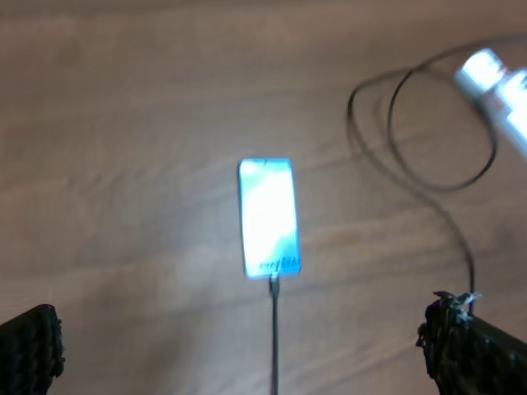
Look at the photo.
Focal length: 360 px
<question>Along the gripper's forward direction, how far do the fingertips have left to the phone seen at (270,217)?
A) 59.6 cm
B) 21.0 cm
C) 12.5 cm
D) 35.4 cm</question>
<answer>D</answer>
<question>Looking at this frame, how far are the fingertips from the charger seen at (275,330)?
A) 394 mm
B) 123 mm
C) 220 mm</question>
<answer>A</answer>
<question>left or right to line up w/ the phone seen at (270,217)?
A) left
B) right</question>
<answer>B</answer>
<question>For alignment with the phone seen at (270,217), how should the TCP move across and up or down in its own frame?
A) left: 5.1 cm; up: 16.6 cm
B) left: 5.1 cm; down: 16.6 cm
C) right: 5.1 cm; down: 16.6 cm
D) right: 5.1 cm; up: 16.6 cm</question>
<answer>C</answer>
